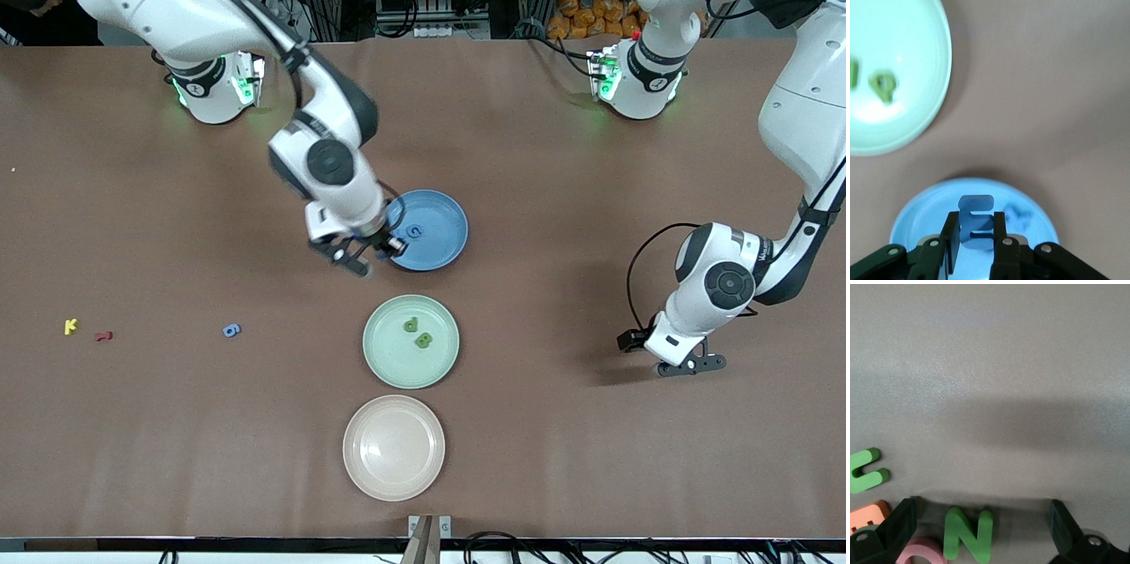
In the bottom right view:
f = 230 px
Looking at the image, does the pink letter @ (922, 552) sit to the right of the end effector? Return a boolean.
False
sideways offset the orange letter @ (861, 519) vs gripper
Close to 7.6 cm to the left.
